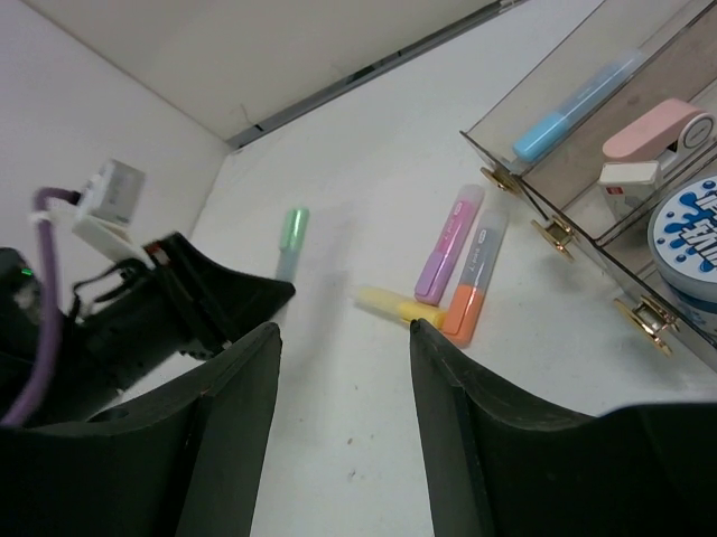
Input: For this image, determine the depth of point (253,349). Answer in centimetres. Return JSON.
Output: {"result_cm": 11.4}
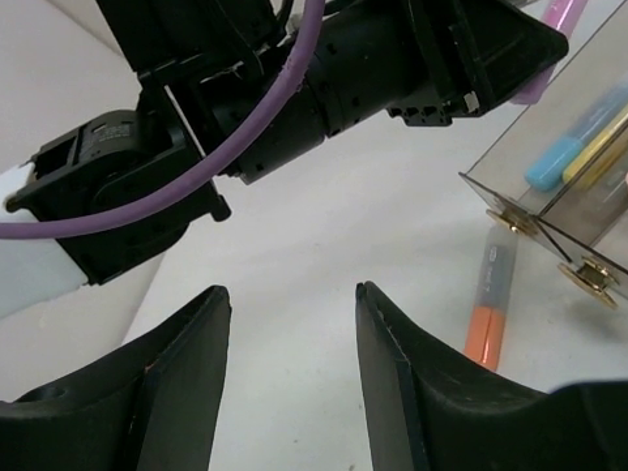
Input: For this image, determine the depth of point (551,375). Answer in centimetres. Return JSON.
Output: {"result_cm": 32.4}
